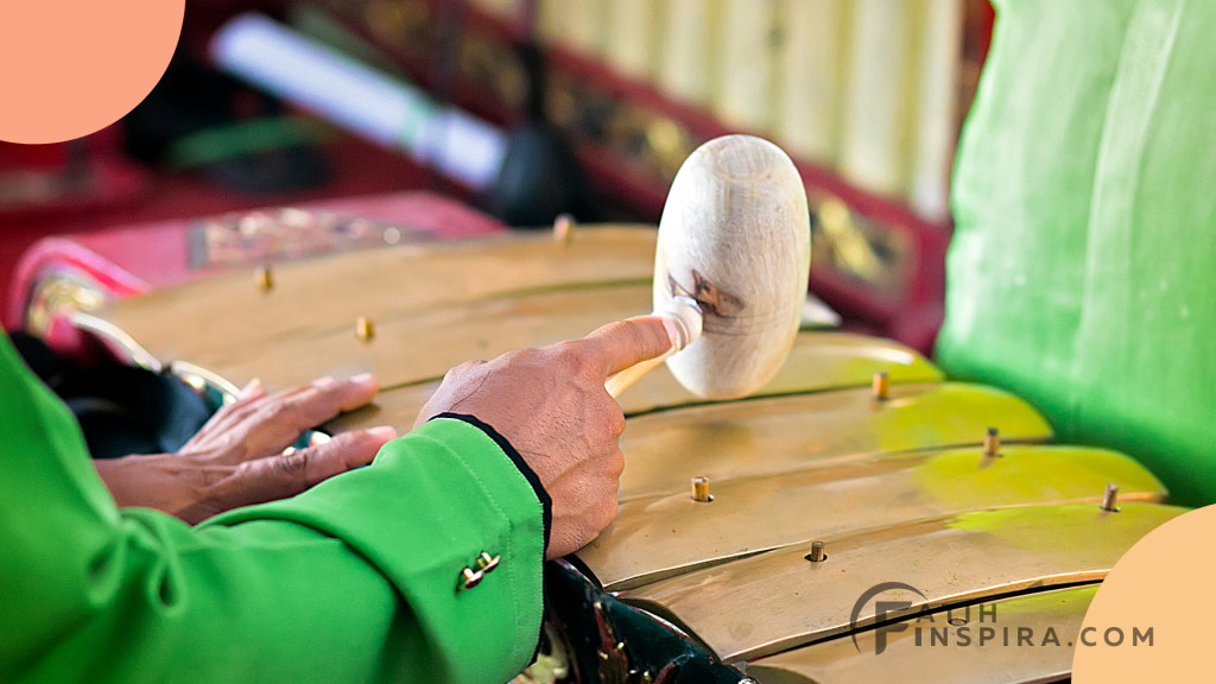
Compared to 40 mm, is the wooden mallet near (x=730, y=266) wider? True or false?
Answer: True
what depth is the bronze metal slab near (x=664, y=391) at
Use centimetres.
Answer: It's roughly 96.5 cm from the lens.
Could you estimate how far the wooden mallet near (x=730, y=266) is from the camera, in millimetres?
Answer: The depth is 859 mm.
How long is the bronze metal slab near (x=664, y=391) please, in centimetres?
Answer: Probably 37.5 cm.
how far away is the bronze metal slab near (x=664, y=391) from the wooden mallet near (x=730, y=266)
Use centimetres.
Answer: About 13.0 cm, straight-line.
